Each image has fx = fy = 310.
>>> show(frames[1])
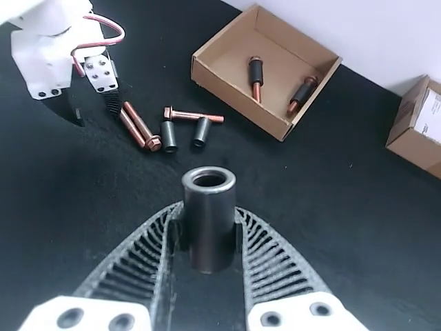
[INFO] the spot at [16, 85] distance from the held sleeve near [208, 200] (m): 0.42
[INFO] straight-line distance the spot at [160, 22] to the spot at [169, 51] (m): 0.06
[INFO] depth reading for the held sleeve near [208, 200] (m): 0.11
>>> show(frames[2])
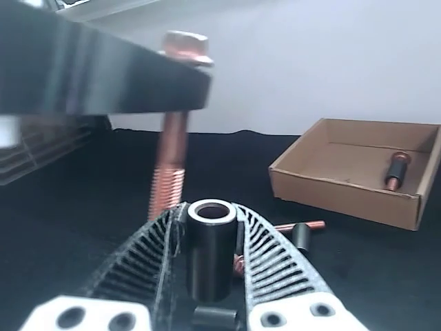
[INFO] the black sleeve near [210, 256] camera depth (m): 0.12
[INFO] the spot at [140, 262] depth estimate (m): 0.10
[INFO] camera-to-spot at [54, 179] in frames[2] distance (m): 0.65
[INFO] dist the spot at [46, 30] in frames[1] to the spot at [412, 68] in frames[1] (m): 0.46
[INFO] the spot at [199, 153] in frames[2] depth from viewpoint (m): 0.58
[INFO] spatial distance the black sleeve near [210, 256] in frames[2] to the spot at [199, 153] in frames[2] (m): 0.47
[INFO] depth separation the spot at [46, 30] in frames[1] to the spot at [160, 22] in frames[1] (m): 0.27
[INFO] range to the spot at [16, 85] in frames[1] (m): 0.42
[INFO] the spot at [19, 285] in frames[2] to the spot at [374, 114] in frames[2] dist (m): 0.51
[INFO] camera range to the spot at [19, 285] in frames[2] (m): 0.36
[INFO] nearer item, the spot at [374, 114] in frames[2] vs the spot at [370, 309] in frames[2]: spot at [370, 309] in frames[2]
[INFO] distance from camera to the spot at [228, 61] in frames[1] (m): 0.48
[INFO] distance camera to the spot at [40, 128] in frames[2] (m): 0.70
